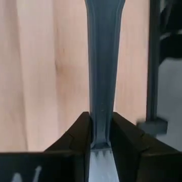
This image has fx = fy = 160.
the point at (38,88) depth (from camera): 22.9 centimeters.
direct distance the point at (165,89)–the point at (135,138): 24.5 centimeters.
distance from camera to the point at (2,125): 22.3 centimeters.
distant one of the point at (135,138), the point at (139,17): The point at (139,17).
lens-to-point at (20,128) distance: 23.0 centimeters.
sensor-to-point at (165,89) distance: 28.8 centimeters.
distance camera to the point at (59,87): 23.7 centimeters.
